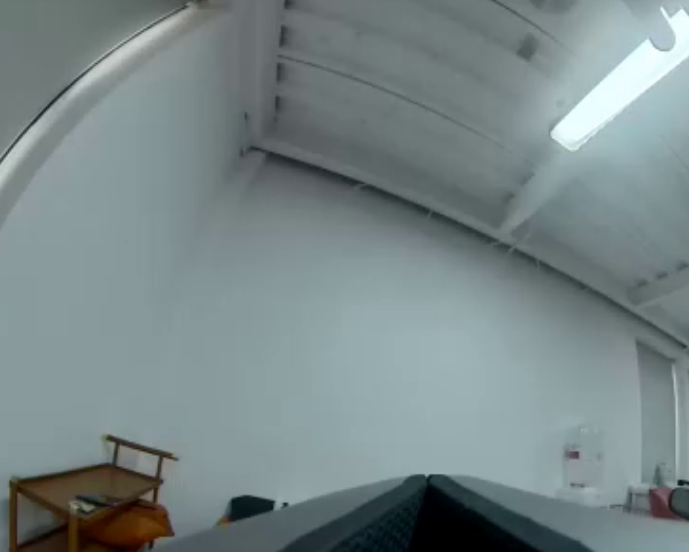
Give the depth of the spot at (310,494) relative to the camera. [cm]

119.3 centimeters

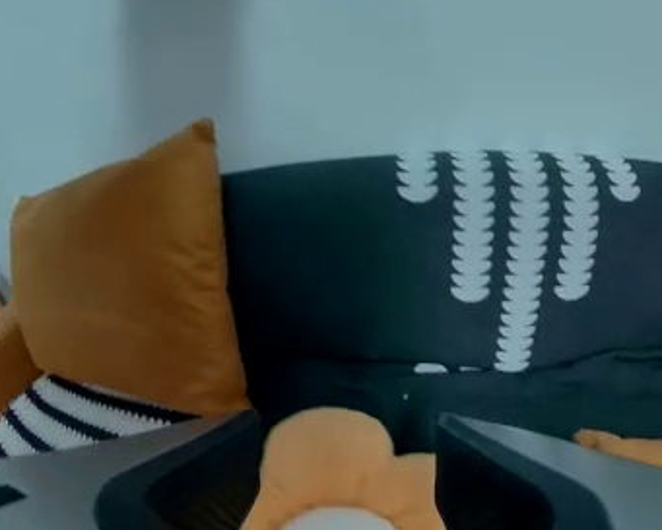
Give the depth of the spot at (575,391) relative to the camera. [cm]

30.0 centimeters

